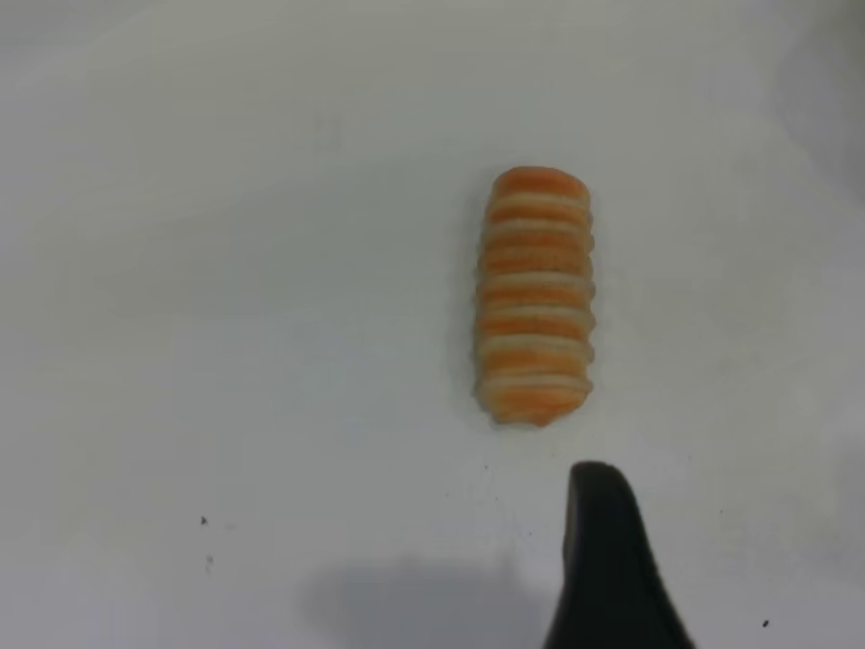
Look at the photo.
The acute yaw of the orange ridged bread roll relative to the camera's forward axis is 6 deg.
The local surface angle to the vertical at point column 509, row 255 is 61 deg.
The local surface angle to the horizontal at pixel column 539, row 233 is 2 deg.
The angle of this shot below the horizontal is 72 deg.
